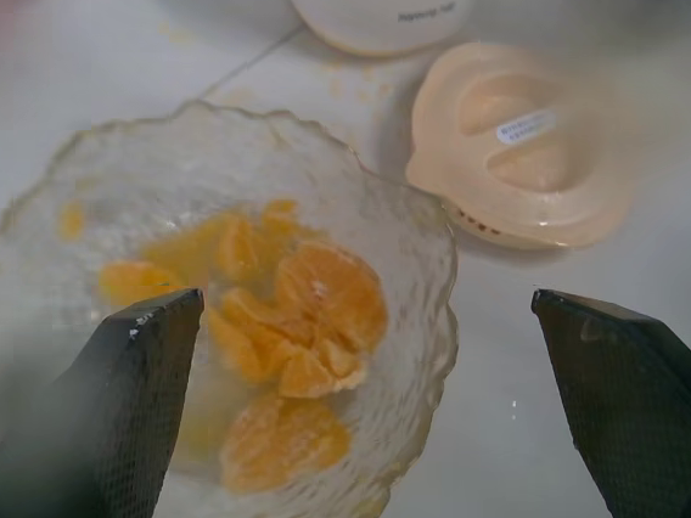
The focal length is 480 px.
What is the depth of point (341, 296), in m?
0.21
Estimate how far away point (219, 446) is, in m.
0.19
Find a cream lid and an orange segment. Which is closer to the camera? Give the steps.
Cream lid: pixel (512, 141), depth ≈ 24.9 cm
Orange segment: pixel (125, 281), depth ≈ 21.2 cm
Comparison: 21.2 < 24.9
Closer to the camera: orange segment
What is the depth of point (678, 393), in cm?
6.2
